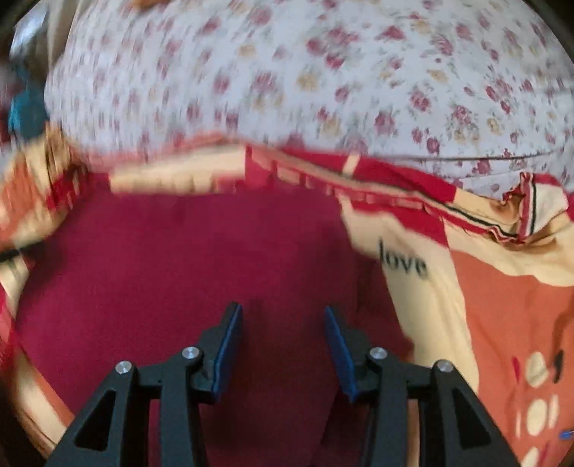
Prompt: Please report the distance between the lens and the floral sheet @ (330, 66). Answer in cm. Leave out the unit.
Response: 22.4

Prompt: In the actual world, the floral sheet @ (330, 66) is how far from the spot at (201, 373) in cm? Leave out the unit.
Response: 30.7

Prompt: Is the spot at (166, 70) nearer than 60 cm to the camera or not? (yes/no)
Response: yes

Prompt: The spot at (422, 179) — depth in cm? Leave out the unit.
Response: 23.6

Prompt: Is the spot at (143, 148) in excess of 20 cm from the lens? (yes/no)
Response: yes

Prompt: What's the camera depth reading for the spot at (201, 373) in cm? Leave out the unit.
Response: 6.6

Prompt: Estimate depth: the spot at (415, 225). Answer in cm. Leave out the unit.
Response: 22.0

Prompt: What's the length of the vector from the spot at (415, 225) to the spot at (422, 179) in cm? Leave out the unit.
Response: 6.4

